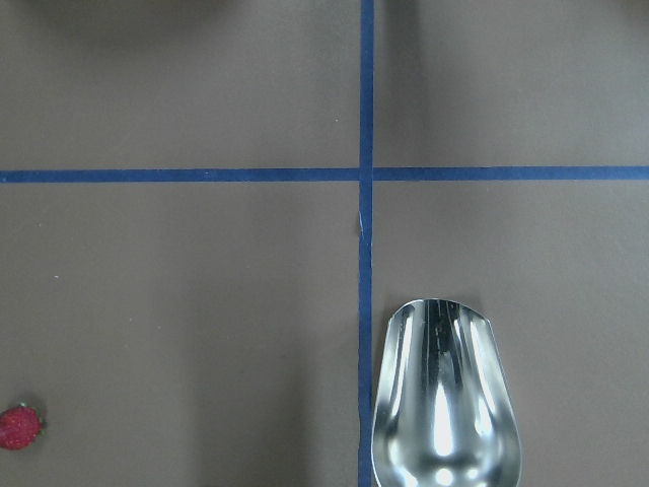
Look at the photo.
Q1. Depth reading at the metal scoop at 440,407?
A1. 32.5cm.

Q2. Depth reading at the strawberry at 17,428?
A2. 34.0cm.

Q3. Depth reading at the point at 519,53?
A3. 35.6cm.

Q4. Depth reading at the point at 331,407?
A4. 35.2cm.

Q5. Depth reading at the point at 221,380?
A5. 35.7cm.

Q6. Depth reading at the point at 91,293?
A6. 36.6cm.

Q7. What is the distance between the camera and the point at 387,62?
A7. 36.2cm.

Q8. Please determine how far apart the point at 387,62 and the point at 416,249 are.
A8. 14.6cm.

